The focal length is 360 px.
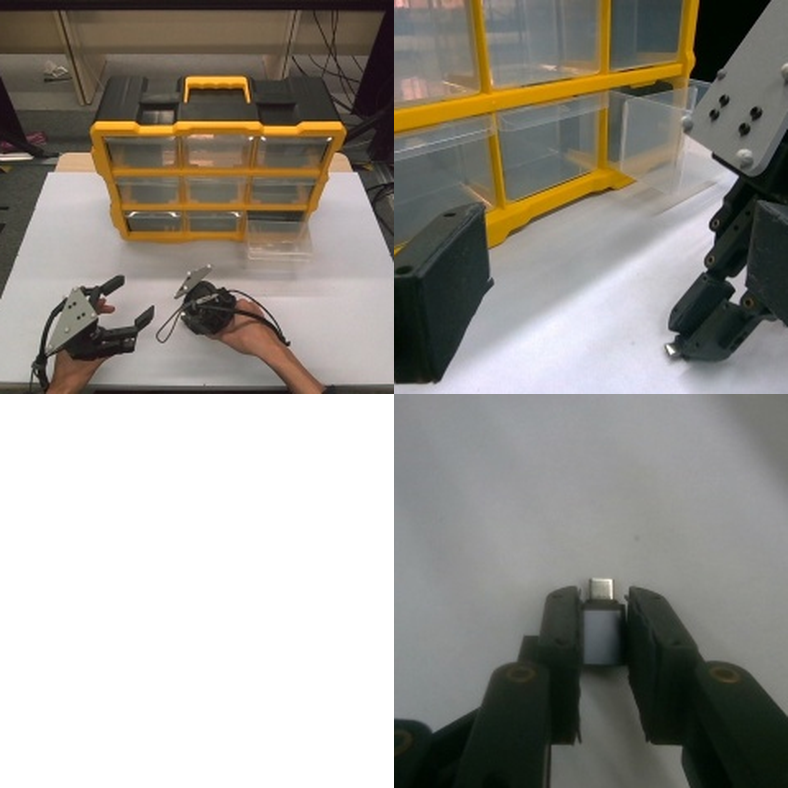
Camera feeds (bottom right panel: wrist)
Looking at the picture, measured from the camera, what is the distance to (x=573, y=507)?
0.403ft

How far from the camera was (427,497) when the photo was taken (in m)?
0.121

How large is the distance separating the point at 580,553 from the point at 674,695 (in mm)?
63

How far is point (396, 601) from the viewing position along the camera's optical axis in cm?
11.3

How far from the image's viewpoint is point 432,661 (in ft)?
0.359

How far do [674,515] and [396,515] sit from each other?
95 millimetres

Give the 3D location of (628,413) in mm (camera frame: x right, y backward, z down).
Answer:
(13, -132, -65)

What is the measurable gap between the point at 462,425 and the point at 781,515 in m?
0.116

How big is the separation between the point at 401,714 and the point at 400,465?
0.084 meters

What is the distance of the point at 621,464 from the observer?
0.127 metres

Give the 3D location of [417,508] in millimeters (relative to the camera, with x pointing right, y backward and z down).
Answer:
(-59, -120, -28)

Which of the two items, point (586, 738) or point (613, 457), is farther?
point (613, 457)

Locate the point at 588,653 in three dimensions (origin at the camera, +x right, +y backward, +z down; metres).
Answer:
(-0.001, -0.090, 0.016)

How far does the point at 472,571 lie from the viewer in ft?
0.380

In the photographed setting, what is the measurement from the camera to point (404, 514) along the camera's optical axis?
4.68 inches

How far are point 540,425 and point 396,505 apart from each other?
58 mm

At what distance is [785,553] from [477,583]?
0.102 meters

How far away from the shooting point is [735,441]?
132 mm

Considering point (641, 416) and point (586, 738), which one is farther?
point (641, 416)

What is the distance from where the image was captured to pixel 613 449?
128mm
